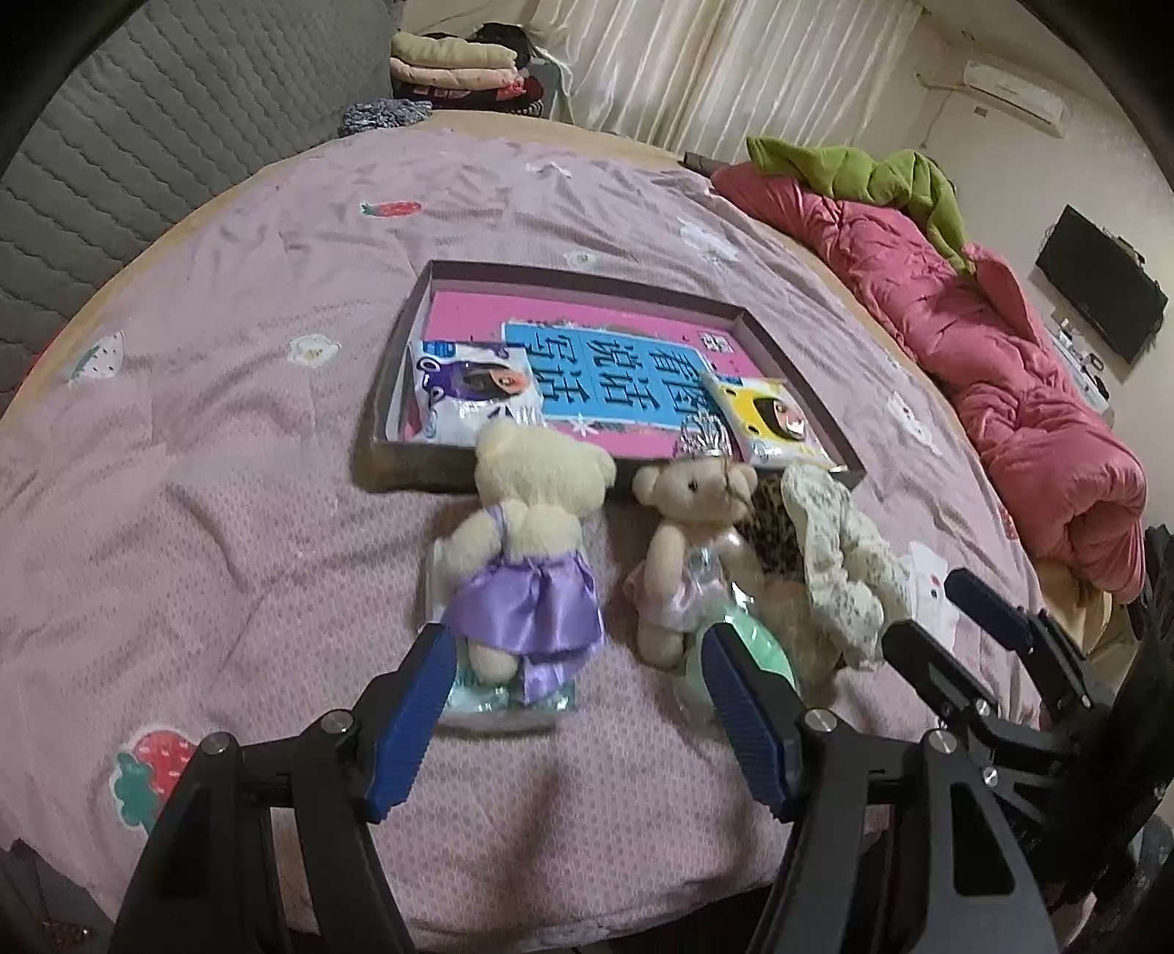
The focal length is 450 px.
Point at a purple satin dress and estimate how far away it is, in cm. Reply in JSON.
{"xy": [536, 610], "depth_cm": 15.5}
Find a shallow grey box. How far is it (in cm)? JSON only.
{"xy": [401, 465], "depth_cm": 19.9}
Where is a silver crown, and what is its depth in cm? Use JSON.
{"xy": [703, 435], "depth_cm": 20.5}
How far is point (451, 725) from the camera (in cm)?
15.6
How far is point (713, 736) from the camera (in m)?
0.18
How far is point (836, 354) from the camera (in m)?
0.46
